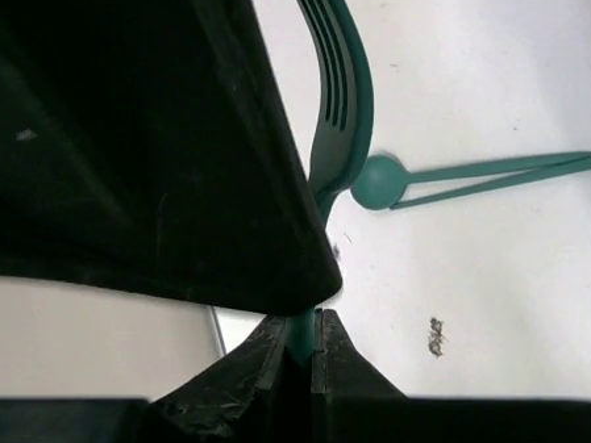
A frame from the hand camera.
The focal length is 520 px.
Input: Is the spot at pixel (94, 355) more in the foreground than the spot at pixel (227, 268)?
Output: No
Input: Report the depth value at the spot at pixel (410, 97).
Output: 15.0 in
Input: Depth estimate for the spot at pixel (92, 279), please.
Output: 2.9 in
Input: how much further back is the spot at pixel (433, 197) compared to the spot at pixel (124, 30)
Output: 12.3 in
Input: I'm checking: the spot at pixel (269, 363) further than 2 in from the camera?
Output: Yes
